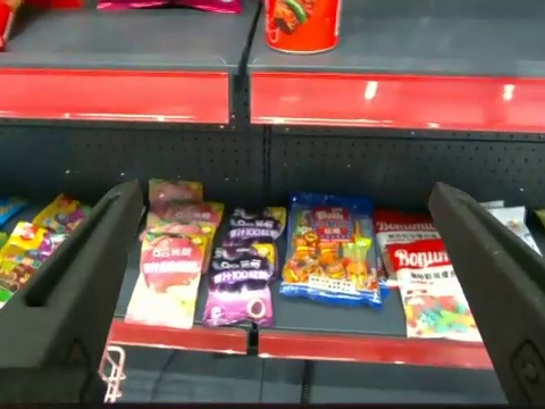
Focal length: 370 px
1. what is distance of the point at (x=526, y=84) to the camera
272 mm.
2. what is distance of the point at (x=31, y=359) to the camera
65 mm.
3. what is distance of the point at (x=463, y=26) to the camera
355 mm.
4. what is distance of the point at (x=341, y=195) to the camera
758 mm.
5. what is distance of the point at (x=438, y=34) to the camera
332 mm.
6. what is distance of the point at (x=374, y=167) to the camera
715 mm.
